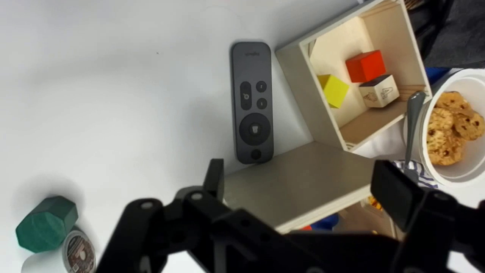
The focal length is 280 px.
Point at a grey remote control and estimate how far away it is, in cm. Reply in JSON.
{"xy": [253, 102], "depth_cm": 32.0}
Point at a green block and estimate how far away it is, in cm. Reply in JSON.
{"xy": [46, 223], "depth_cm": 24.9}
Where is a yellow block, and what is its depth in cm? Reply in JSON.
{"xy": [334, 90], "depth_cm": 32.2}
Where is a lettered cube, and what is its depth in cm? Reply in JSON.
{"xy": [379, 90], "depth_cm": 33.9}
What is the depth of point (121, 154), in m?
0.30
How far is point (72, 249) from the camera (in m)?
0.27
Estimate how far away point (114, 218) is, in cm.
30.6
